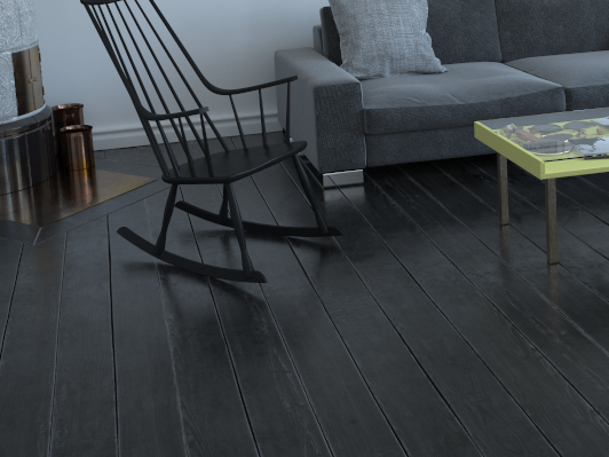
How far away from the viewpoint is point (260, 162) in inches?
144

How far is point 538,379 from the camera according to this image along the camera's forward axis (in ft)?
9.57

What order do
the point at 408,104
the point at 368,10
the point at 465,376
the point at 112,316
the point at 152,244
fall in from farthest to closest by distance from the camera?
the point at 368,10, the point at 408,104, the point at 152,244, the point at 112,316, the point at 465,376

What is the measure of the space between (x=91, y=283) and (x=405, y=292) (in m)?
1.13

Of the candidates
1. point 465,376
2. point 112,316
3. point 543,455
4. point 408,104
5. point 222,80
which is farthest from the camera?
point 222,80

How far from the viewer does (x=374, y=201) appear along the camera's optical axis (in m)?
4.43

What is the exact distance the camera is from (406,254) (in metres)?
3.82

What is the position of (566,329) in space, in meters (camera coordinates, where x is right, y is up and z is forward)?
(0.78, -0.29, 3.19)

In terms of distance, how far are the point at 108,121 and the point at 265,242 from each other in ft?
5.97

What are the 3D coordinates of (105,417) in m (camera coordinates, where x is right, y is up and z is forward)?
(-0.54, -0.50, 2.83)

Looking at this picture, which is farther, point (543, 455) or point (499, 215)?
point (499, 215)

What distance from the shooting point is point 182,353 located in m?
3.17

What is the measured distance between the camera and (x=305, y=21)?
5509mm

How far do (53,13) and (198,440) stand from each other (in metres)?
3.19

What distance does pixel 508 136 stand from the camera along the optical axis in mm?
12012

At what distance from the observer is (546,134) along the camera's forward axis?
39.0 ft

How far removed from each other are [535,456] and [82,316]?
1.57 m

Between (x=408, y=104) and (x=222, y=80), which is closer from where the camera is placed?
(x=408, y=104)

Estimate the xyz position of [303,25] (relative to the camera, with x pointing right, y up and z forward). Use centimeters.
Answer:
(0, 111, 552)

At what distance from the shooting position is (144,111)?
368 cm

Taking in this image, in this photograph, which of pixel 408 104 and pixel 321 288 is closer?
pixel 321 288

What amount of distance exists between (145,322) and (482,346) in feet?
3.52

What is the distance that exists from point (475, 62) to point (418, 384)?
275 cm
